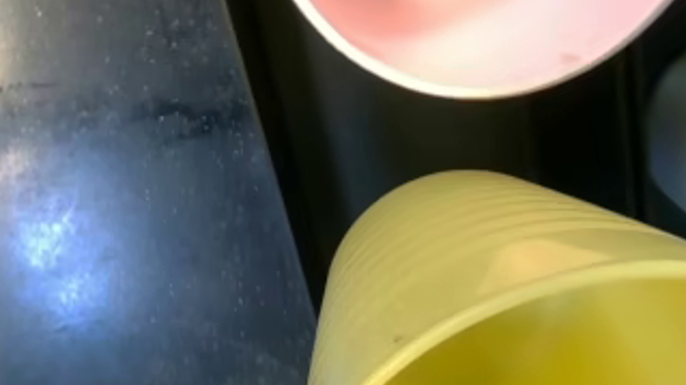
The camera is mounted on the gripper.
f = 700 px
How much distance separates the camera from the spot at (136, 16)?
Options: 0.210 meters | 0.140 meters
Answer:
0.210 meters
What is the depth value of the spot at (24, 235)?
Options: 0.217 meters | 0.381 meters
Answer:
0.217 meters
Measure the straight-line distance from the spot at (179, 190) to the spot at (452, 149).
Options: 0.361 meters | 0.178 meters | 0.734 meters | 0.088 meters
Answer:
0.088 meters
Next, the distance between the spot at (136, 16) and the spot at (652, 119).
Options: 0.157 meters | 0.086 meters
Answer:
0.157 meters
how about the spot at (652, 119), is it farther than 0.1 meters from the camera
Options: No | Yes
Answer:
Yes
